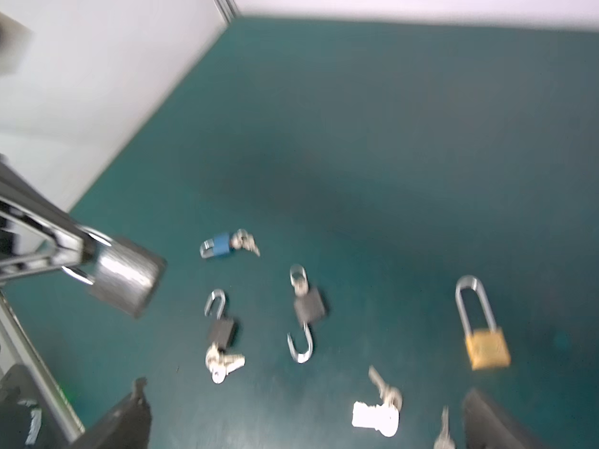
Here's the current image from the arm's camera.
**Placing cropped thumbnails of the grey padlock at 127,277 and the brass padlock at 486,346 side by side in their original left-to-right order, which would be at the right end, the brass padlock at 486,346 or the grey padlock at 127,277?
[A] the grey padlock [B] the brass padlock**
[B]

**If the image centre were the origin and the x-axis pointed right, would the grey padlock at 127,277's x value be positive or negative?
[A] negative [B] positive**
[A]

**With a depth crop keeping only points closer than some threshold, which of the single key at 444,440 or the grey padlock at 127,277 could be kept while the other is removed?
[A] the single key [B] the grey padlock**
[B]

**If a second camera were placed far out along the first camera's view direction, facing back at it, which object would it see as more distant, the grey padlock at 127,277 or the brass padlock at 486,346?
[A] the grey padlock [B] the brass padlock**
[A]

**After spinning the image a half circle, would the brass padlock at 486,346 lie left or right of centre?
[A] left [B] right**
[A]

